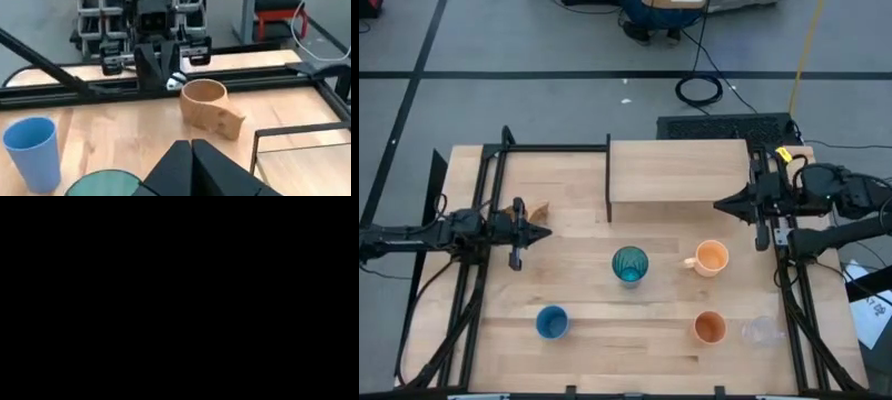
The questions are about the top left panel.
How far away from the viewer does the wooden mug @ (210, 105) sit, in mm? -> 651 mm
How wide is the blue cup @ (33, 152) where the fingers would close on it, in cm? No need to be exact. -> 7 cm
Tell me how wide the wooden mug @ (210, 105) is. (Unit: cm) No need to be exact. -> 13 cm
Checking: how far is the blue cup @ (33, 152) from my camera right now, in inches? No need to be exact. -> 20 in
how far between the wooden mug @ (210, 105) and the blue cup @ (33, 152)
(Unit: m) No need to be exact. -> 0.31 m
